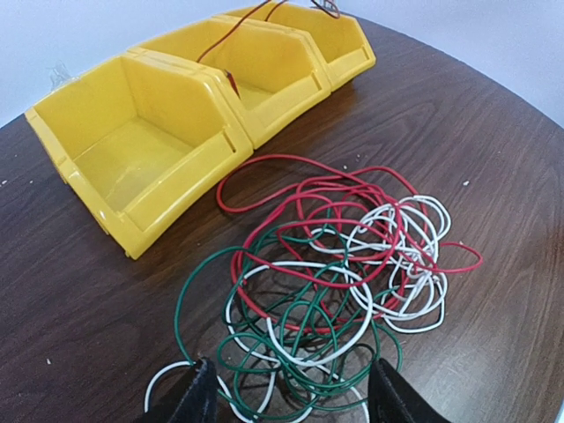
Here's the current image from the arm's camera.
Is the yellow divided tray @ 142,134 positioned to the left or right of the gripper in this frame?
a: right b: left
b: left

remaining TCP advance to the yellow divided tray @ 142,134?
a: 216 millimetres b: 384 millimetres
a: 216 millimetres

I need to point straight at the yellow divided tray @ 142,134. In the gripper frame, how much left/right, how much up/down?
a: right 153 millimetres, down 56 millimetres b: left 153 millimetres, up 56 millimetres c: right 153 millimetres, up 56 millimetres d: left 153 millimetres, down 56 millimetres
b: left 153 millimetres, up 56 millimetres

